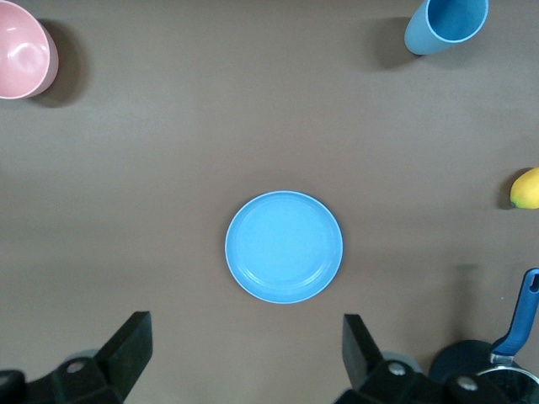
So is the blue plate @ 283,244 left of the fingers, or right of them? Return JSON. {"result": "right"}
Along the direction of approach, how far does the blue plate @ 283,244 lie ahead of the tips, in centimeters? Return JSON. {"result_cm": 39.8}
